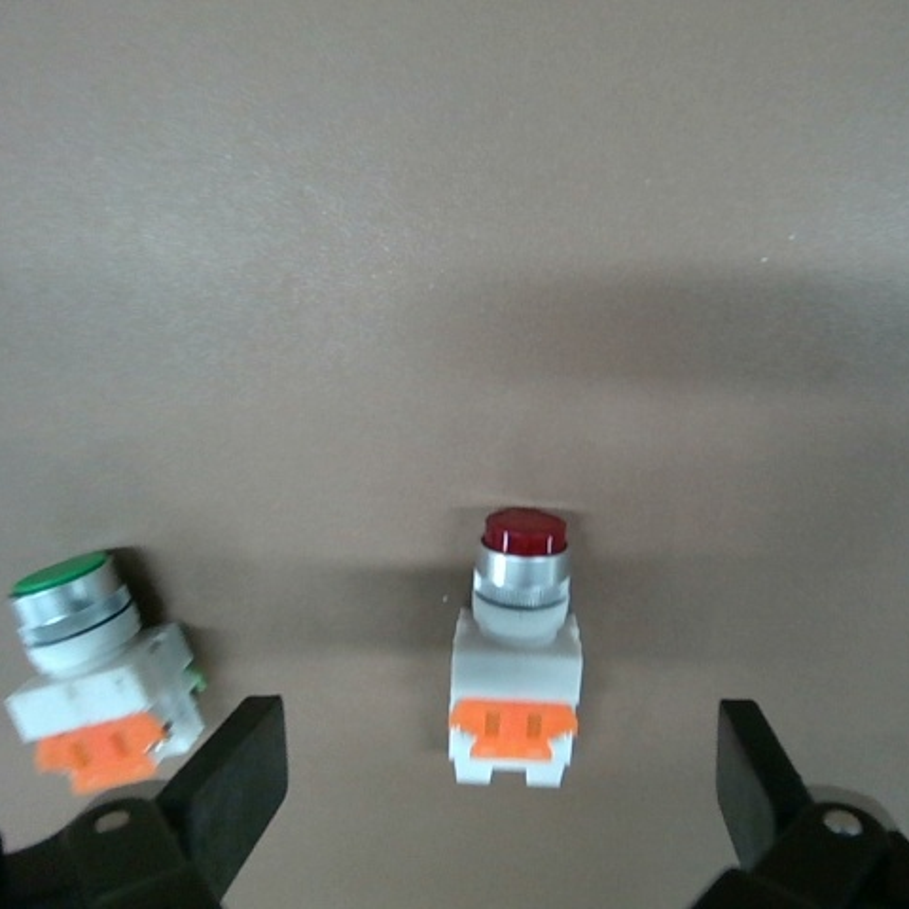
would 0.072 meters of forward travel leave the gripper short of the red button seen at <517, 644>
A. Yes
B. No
B.
